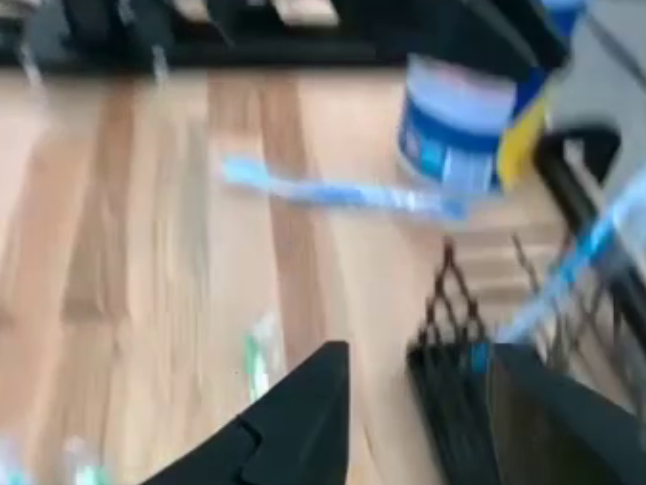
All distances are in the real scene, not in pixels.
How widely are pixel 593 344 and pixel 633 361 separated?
2.6 centimetres

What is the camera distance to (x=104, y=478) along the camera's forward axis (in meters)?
0.31

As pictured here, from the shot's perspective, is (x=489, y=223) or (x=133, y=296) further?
(x=489, y=223)

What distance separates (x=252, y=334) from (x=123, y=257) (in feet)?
0.35

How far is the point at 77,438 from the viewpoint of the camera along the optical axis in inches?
12.78

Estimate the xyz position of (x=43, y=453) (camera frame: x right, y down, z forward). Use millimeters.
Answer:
(-140, 106, 318)

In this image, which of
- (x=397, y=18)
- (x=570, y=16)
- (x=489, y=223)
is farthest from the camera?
(x=489, y=223)

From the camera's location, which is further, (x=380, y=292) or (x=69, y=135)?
(x=69, y=135)

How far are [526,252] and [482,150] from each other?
0.08 metres

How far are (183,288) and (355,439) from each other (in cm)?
14.9

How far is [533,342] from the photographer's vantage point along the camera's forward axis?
14.57 inches

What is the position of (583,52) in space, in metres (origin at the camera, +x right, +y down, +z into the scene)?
(1.112, -0.806, 2.596)

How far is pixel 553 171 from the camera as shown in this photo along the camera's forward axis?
0.50m

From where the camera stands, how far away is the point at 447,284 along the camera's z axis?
16.55 inches

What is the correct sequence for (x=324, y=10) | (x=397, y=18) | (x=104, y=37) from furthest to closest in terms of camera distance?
1. (x=324, y=10)
2. (x=104, y=37)
3. (x=397, y=18)

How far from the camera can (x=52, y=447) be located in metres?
0.32

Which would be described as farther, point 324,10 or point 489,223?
point 324,10

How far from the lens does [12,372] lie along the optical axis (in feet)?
1.15

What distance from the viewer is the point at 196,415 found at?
33.8 cm

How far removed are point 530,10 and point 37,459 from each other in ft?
1.01

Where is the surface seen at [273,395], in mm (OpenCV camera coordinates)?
(-6, 20, 81)

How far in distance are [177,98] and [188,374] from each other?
0.946ft

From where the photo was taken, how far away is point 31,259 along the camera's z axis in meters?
0.41
